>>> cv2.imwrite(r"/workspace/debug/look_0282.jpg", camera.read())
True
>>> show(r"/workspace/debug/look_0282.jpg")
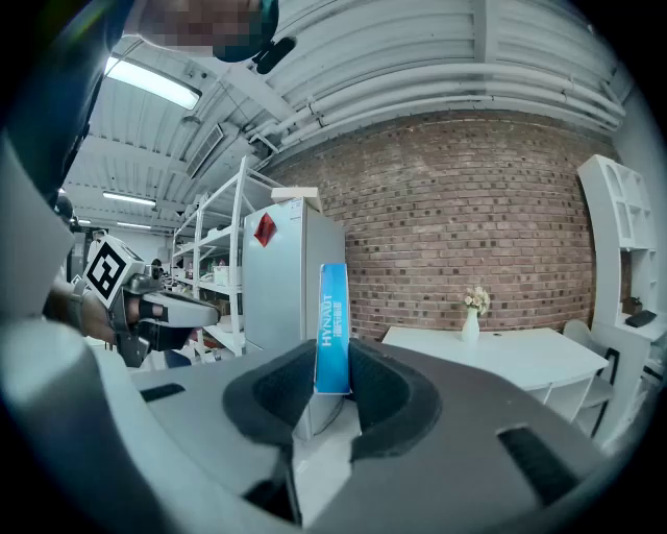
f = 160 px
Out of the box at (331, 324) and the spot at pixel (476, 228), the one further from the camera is the spot at pixel (476, 228).
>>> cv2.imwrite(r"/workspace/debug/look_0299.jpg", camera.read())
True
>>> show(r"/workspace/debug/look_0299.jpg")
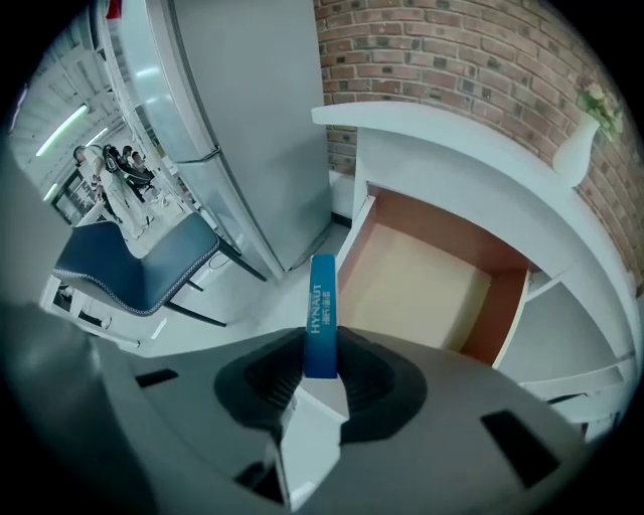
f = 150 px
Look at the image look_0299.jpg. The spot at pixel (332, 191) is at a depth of 883 mm.
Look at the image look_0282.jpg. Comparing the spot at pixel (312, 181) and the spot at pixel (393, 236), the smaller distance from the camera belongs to the spot at pixel (393, 236).
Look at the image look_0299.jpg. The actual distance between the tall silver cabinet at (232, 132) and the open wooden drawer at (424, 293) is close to 568 mm.
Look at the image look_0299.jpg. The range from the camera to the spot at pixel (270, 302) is 782 mm.
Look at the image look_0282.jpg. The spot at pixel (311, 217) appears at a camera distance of 816 mm.
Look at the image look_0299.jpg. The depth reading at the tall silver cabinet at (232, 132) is 294 mm.
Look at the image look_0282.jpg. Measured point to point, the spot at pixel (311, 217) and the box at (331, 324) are 774 mm apart.
